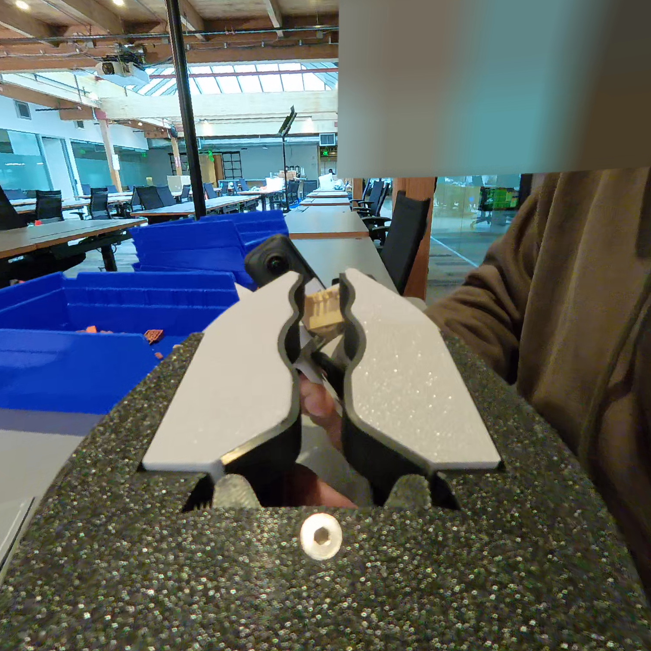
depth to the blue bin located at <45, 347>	33.0 centimeters
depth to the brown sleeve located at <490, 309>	38.9 centimeters
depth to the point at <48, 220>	453.8 centimeters
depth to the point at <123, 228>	282.9 centimeters
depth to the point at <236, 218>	87.6 centimeters
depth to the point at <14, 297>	46.6 centimeters
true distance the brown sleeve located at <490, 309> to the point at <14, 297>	61.3 centimeters
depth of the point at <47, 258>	217.5 centimeters
